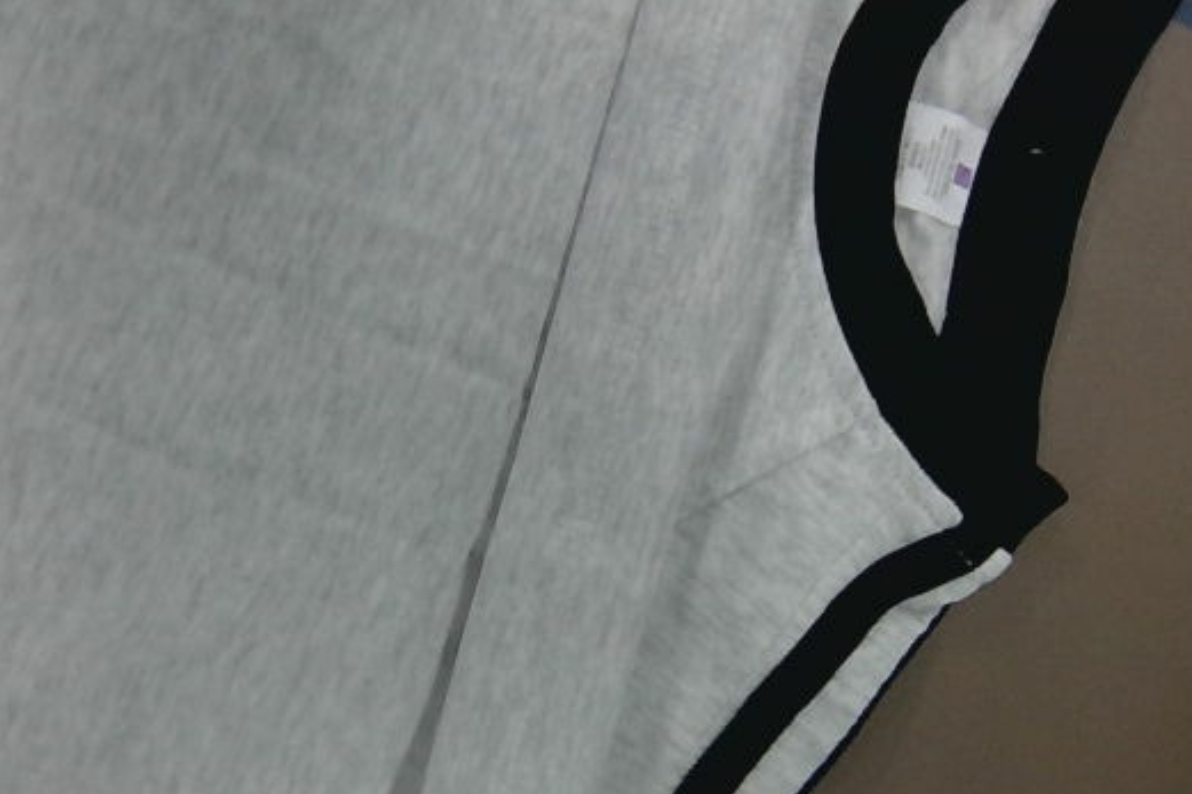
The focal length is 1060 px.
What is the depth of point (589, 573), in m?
0.239
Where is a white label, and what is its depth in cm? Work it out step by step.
Pixel: (939, 143)
Edge pixels: (921, 211), (950, 112)
Span in pixels = sqrt((950 - 921)^2 + (211 - 112)^2) = 103 px
Real span ≈ 2.6 cm
Distance from the camera = focal length * real span / span in pixels = 1060 * 2.6 / 103 = 26.8 cm
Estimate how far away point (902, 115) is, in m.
0.258
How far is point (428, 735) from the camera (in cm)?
23.2
